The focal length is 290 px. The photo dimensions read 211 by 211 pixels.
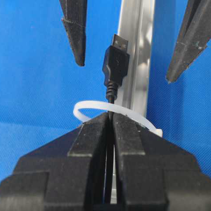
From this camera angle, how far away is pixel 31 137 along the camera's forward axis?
24.3cm

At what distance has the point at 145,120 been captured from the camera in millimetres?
181

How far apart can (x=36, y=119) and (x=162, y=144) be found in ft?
0.54

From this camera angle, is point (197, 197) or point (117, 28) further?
point (117, 28)

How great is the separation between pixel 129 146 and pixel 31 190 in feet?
0.13

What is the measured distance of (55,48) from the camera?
27.2 cm

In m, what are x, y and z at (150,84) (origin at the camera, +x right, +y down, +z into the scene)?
(0.040, -0.019, 0.255)

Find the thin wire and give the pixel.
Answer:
(110, 98)

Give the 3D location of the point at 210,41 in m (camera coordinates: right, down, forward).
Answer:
(0.099, -0.060, 0.269)

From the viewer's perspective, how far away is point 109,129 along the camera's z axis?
144 mm

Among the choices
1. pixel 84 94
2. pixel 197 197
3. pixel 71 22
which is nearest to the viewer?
pixel 197 197

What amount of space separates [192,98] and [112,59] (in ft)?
0.39

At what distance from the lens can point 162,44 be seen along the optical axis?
26.9 centimetres

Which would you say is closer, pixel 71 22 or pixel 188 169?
pixel 188 169

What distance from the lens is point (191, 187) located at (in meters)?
0.08

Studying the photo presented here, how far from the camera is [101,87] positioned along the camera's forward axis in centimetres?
25.8

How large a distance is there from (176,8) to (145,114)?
0.12m

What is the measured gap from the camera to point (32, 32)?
278 mm
